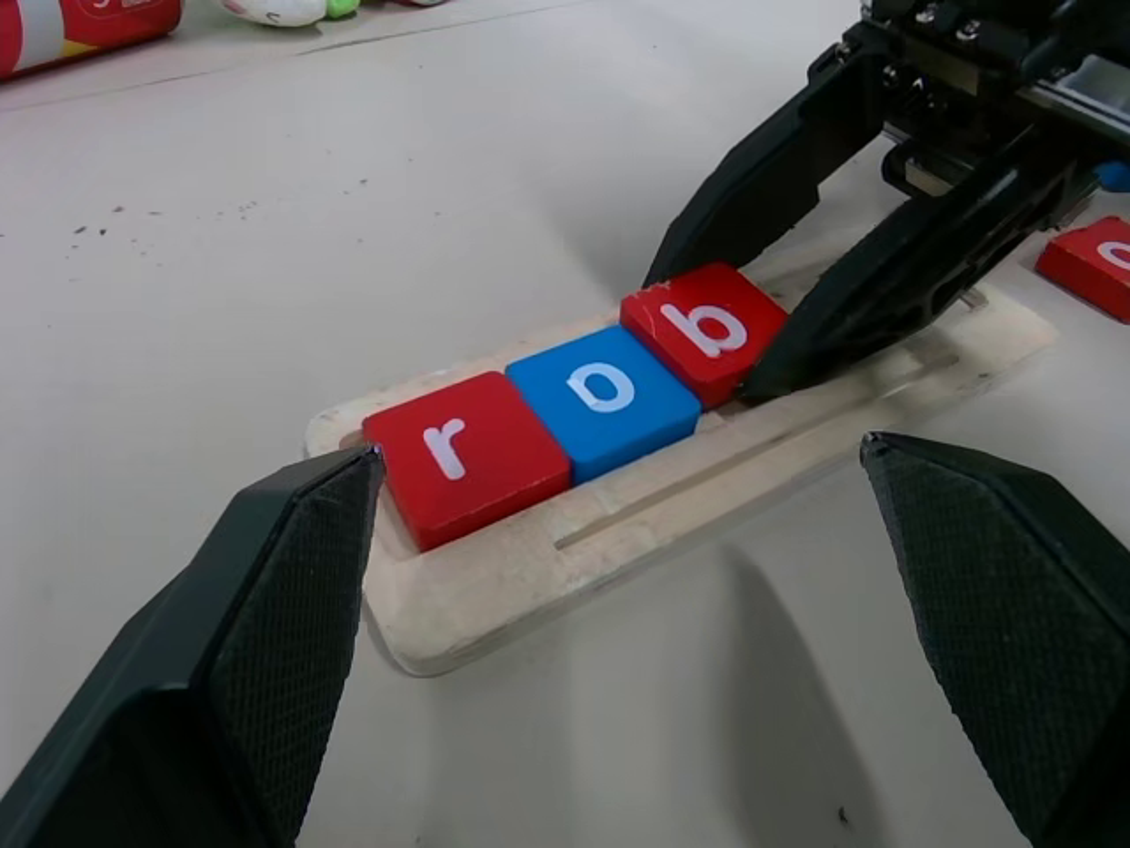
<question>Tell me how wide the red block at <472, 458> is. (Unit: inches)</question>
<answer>1.2 in.</answer>
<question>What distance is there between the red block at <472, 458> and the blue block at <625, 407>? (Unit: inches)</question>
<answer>1.3 in.</answer>
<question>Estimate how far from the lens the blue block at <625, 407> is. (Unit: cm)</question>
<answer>14.2 cm.</answer>
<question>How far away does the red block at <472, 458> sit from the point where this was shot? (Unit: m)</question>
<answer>0.133 m.</answer>
